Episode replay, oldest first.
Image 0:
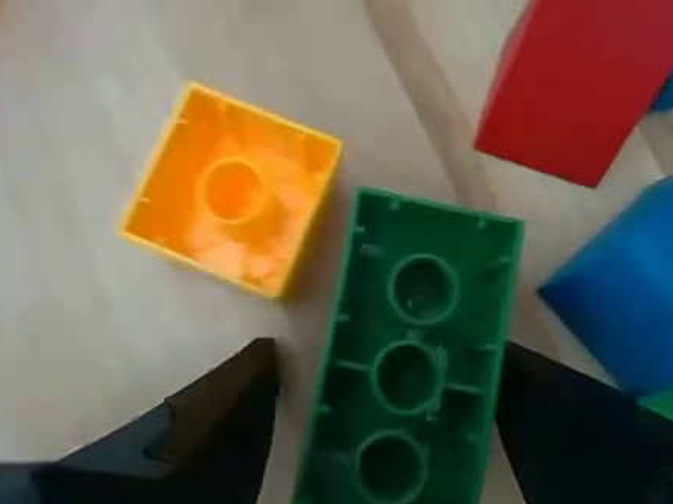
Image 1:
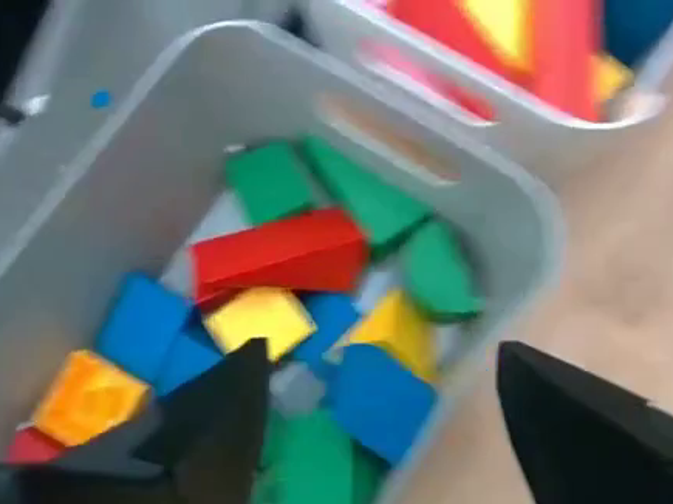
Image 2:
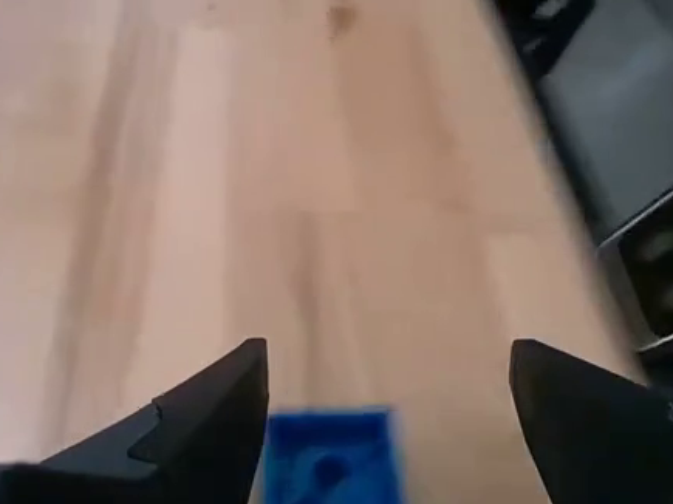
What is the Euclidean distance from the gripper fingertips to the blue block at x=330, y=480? The gap from the gripper tips to the blue block at x=330, y=480 is around 4.3cm.
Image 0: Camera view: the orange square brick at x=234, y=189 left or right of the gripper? The side of the gripper that the orange square brick at x=234, y=189 is on is the left.
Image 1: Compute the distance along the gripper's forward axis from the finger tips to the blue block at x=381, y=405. The approach-axis offset between the TCP and the blue block at x=381, y=405 is 4.6cm.
